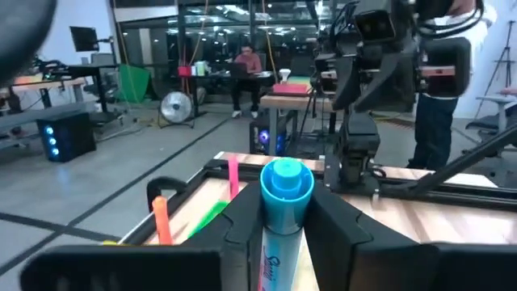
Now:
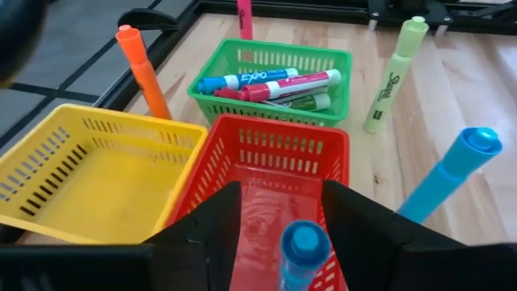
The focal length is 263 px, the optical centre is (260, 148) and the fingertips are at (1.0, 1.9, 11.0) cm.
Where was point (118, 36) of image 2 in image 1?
[155, 205]
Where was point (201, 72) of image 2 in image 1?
[200, 222]
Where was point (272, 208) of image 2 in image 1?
out of view
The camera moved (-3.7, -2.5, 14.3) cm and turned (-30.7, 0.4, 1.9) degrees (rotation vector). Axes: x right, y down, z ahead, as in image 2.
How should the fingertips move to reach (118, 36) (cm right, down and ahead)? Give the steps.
In image 1: (155, 205)
Lens distortion: small, but there's too little parallax to triangulate reliably
Estimated depth ≈ 20.5 cm
Right of the camera = (x - centre x) · depth / focal length = (118 - 260) · 20.5 / 263 = -11.1 cm
Down from the camera = (y - centre y) · depth / focal length = (36 - 148) · 20.5 / 263 = -8.7 cm
Offset = (right, down, depth) - fingertips = (-11.1, -8.7, 20.5) - (1.0, 1.9, 11.0) = (-12.1, -10.6, 9.5) cm
Between the fingers? no
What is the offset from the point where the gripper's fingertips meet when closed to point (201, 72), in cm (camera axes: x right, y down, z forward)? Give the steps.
In image 1: (200, 222)
Lens distortion: small
With the camera's turn undone = (200, 222) rotated by (30.7, -0.4, -1.9) degrees = (198, 80)
Disparity in y = 80 - 72 = 8 px, too small to triangulate
Estimated depth ≈ 27.2 cm
Right of the camera = (x - centre x) · depth / focal length = (201 - 260) · 27.2 / 263 = -6.1 cm
Down from the camera = (y - centre y) · depth / focal length = (72 - 148) · 27.2 / 263 = -7.9 cm
Offset = (right, down, depth) - fingertips = (-6.1, -7.9, 27.2) - (1.0, 1.9, 11.0) = (-7.1, -9.8, 16.2) cm
Between the fingers? no
